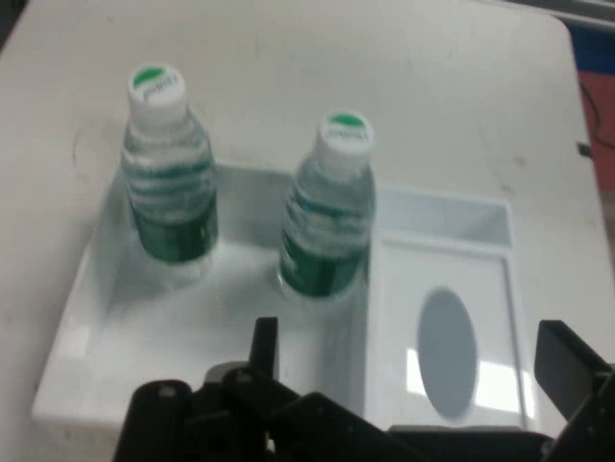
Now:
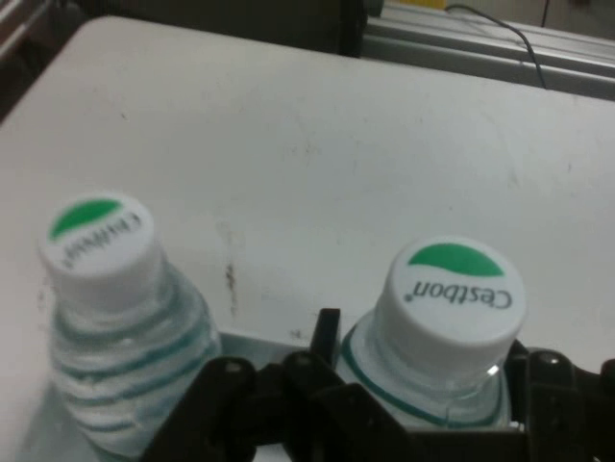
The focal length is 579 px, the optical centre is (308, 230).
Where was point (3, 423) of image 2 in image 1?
[65, 234]
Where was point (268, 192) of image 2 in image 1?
[228, 79]
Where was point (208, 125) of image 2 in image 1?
[176, 27]
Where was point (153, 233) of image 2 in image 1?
[183, 85]
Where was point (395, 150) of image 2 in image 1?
[322, 44]
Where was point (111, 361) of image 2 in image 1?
[161, 158]
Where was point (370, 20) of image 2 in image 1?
out of view
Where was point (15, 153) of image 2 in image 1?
[29, 52]
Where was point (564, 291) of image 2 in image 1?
[437, 141]
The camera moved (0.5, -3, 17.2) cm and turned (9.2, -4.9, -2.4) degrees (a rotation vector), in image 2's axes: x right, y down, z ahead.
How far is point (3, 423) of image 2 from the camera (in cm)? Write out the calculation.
Same point in image 1: (65, 234)
Lens distortion: small
With the camera's turn undone = (65, 234) rotated by (-9.2, 4.9, 2.4) degrees = (117, 317)
Parallax in x = 117 - 3 = 114 px
Pixels from centre = 117 - 308 = -191 px
Depth = (focal length × move right - pixels from centre × move ahead) / parallax = (579 × 0.5 - (-191) × 17.2) / 114 = (289.5 - (-3285.2)) / 114 = 3574.7 / 114 = 31.4 cm
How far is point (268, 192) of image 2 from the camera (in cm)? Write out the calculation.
Same point in image 1: (228, 79)
Lens distortion: small
With the camera's turn undone = (228, 79) rotated by (-9.2, 4.9, 2.4) degrees = (284, 174)
Parallax in y = 174 - 192 = -18 px
Pixels from centre = 174 - 230 = -56 px
Depth = (focal length × move down - pixels from centre × move ahead) / parallax = (579 × (-3) - (-56) × 17.2) / (-18) = (-1737 - (-963.2)) / (-18) = -773.8 / (-18) = 43.0 cm
